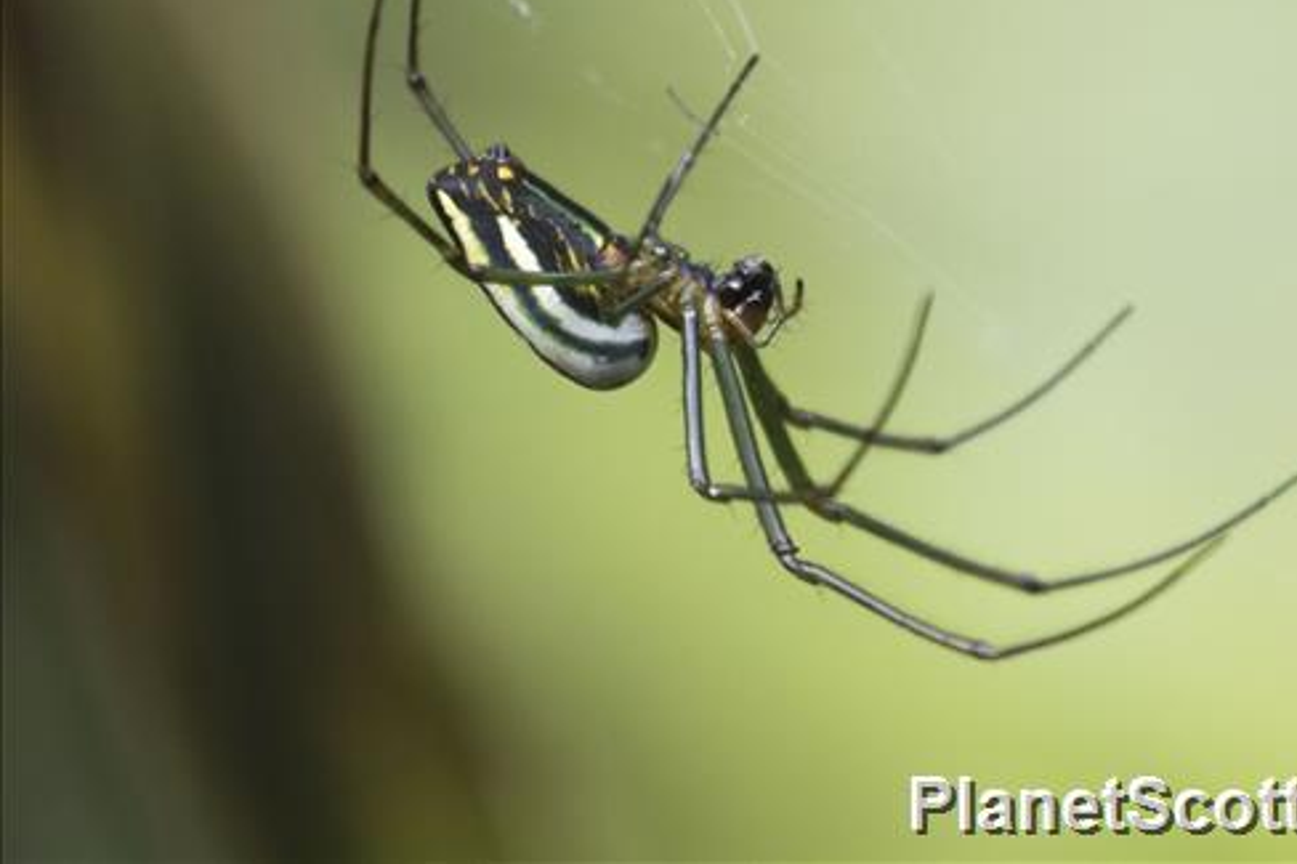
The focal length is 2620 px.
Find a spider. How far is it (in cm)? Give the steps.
Location: (724, 328)
Opposite edges: (365, 120), (1122, 615)
Size in the image = √((1122 − 365)² + (615 − 120)²) = 904 px
Actual size ≈ 2.1 cm
Distance = focal length × actual size / size in the image = 2620 × 2.1 / 904 = 6.1 cm
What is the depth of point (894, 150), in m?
0.075
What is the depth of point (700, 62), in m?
0.076
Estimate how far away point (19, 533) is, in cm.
6.7
